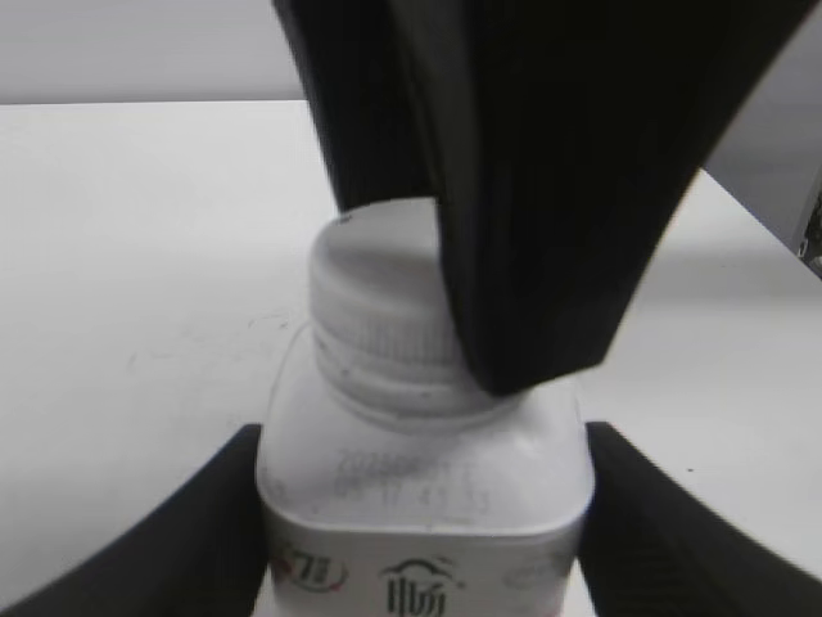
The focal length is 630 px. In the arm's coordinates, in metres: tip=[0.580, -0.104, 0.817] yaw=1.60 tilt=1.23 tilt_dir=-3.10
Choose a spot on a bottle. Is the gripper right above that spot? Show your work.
Bottle: at (424, 501)
Going straight down, the gripper lands at: (425, 474)
Offset right in the image ~ 0.000 m
Offset up in the image ~ -0.017 m
Image right, in the arm's axes = (cos(yaw), sin(yaw)) = (cos(1.60), sin(1.60)) = (-0.029, 1.000)
Image up, in the arm's axes = (-sin(yaw), cos(yaw)) = (-1.000, -0.029)
Move = offset right * image right + offset up * image up = 0.000 * (-0.029, 1.000) + (-0.017) * (-1.000, -0.029) = (0.017, 0.000) m
New position = tip + move = (0.580, -0.104) + (0.017, 0.000) = (0.597, -0.104) m
Distance to move = sqrt(0.017**2 + 0.000**2) = 0.017 m
Lined up (within 0.02 m)? 0.017 < 0.02, so yes
